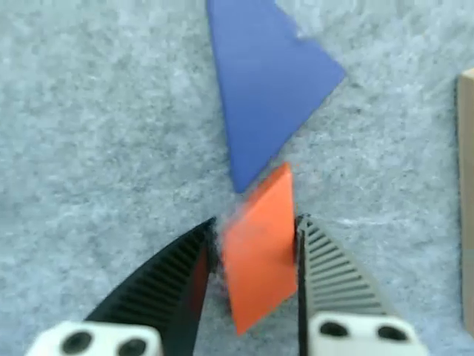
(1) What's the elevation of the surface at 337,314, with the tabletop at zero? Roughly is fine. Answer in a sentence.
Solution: Measured up from the tabletop, the surface at 337,314 is at 2 in.
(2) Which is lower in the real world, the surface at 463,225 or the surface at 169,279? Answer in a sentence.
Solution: Of the surface at 463,225 and the surface at 169,279, the surface at 463,225 is lower.
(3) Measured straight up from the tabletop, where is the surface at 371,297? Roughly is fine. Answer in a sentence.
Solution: The surface at 371,297 is 2 in above the tabletop.
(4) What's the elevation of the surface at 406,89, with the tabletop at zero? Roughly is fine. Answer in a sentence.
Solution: Relative to the tabletop, the height of the surface at 406,89 is 0 in.
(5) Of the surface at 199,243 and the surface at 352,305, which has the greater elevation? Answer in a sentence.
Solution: Of the surface at 199,243 and the surface at 352,305, the surface at 352,305 is higher.
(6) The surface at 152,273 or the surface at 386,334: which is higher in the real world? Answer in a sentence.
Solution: Of the surface at 152,273 and the surface at 386,334, the surface at 386,334 is higher.
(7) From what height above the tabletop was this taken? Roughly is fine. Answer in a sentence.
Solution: The camera is 4 in above the tabletop.
